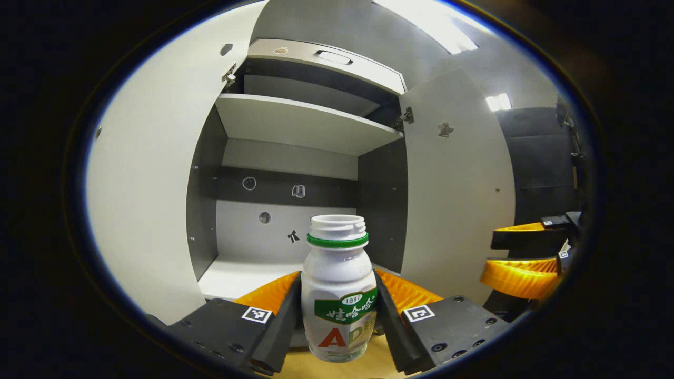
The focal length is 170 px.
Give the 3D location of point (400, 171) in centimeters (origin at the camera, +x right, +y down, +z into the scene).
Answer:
(18.4, -6.4, 45.1)

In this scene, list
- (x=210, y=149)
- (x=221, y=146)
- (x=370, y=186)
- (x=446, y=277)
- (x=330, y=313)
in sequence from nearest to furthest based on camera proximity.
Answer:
(x=330, y=313)
(x=446, y=277)
(x=210, y=149)
(x=221, y=146)
(x=370, y=186)

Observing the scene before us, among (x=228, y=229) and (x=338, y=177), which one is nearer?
(x=228, y=229)

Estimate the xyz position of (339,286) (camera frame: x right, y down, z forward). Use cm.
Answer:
(0.2, 6.4, 8.6)

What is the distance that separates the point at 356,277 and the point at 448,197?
0.313 metres

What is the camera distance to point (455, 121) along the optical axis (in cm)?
27.8

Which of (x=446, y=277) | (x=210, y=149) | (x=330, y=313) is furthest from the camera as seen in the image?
(x=210, y=149)

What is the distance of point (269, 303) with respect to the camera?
8.0 cm

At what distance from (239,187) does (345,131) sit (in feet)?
1.260

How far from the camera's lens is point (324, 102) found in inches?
21.27

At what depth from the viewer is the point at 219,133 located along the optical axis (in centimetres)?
36.6

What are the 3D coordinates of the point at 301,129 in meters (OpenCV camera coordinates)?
(-0.099, -0.203, 0.451)

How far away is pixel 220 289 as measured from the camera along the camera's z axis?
9.42 inches

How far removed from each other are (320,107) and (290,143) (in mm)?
243

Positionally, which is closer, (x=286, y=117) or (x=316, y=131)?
(x=286, y=117)

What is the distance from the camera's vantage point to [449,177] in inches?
11.80

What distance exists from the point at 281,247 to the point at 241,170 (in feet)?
1.056

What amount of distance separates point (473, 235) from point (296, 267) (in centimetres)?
49.0

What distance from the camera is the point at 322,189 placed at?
23.53 inches

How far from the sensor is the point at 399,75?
46.5 centimetres

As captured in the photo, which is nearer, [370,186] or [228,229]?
[228,229]

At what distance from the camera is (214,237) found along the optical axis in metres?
0.403

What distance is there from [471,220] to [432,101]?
34.3 cm
